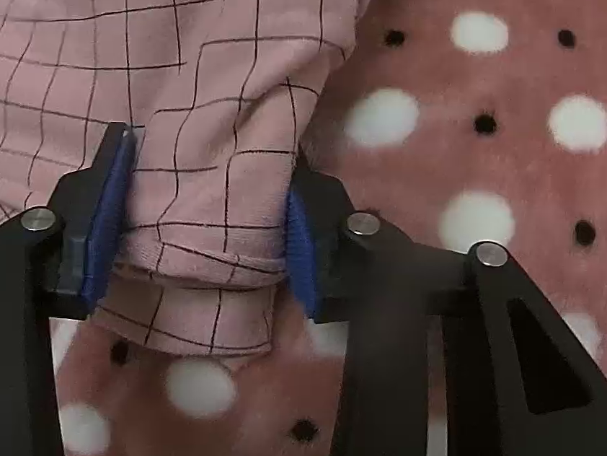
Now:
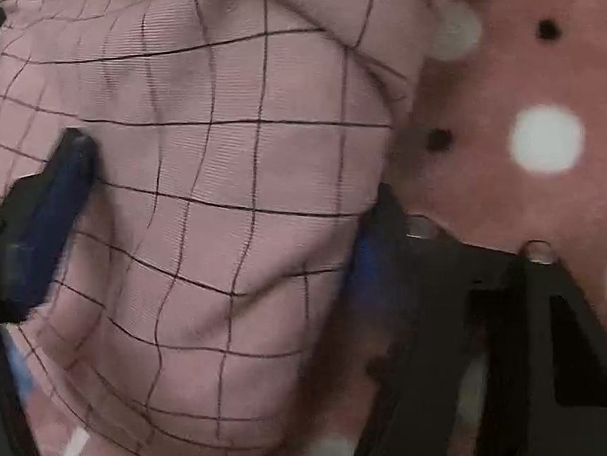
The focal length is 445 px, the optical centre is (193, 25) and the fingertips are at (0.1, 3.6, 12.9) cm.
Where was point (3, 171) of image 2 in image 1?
[1, 78]
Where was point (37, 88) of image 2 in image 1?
[34, 7]
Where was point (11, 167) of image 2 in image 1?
[12, 74]
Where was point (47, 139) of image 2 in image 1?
[52, 42]
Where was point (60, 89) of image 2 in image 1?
out of view
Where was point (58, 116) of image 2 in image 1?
[63, 22]
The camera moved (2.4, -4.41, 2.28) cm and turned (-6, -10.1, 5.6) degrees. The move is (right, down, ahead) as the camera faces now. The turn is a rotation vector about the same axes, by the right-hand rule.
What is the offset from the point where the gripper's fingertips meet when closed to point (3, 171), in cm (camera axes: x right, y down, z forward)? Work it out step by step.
Same point in image 1: (1, 78)
Lens distortion: too large to triangulate
Estimated depth: about 14.4 cm
Right of the camera: about -6.9 cm
Down from the camera: about 5.3 cm
From the fingertips = (right, down, depth) - fingertips = (-6.9, 5.3, 14.4) - (0.1, 3.6, 12.9) = (-7.0, 1.7, 1.5) cm
Between the fingers? no
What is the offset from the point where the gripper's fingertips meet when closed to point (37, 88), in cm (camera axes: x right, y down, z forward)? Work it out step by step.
Same point in image 1: (34, 7)
Lens distortion: small
Without the rotation = (34, 7) rotated by (6, 10.1, -5.6) degrees = (114, -27)
Disparity in y = -27 - 88 = -115 px
Pixels from centre = -27 - 25 = -52 px
Depth = (focal length * move down - pixels from centre * move ahead) / disparity = (445 * (-4.41) - (-52) * 2.28) / (-115) = (-1962.45 - (-118.56)) / (-115) = -1843.89 / (-115) = 16.0 cm
Right of the camera: about -5.9 cm
Down from the camera: about 2.4 cm
From the fingertips = (right, down, depth) - fingertips = (-5.9, 2.4, 16.0) - (0.1, 3.6, 12.9) = (-6.0, -1.2, 3.1) cm
Between the fingers? no
